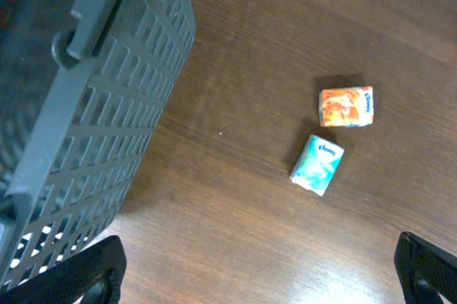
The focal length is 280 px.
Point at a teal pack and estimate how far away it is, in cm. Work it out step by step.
Pixel: (318, 161)
Opposite edges: (305, 188), (329, 141)
Size in pixels = √((329 − 305)² + (188 − 141)²) = 53 px
Actual size ≈ 7.5 cm
Distance = focal length × actual size / size in pixels = 280 × 7.5 / 53 = 39.6 cm
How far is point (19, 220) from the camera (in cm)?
17.4
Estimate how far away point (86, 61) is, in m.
0.167
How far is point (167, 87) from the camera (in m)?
0.376
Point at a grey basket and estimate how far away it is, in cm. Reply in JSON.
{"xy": [53, 130], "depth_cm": 16.9}
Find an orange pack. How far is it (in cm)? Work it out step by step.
Pixel: (347, 109)
Opposite edges: (319, 108), (372, 106)
Size in pixels = √((372 − 319)² + (108 − 106)²) = 53 px
Actual size ≈ 7.6 cm
Distance = focal length × actual size / size in pixels = 280 × 7.6 / 53 = 40.2 cm
